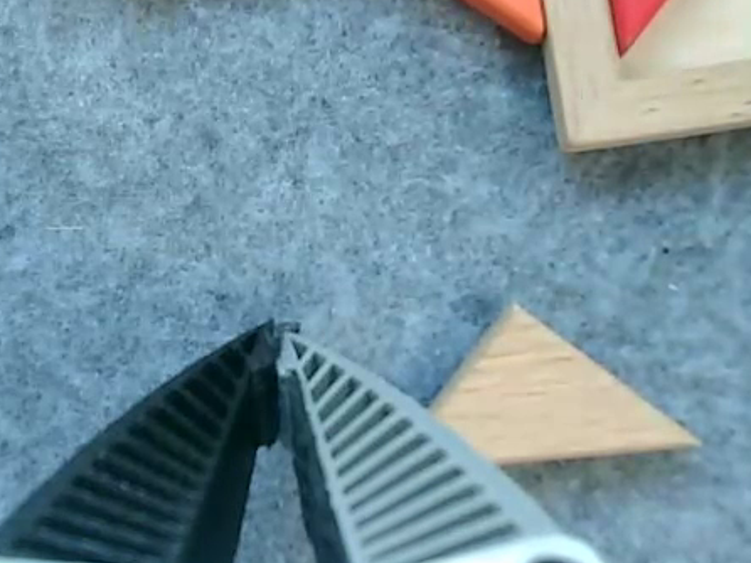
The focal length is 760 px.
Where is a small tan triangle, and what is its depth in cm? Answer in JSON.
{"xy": [526, 398], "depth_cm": 11.5}
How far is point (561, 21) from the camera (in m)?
0.117
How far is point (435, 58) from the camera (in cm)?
12.7
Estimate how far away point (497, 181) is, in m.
0.125
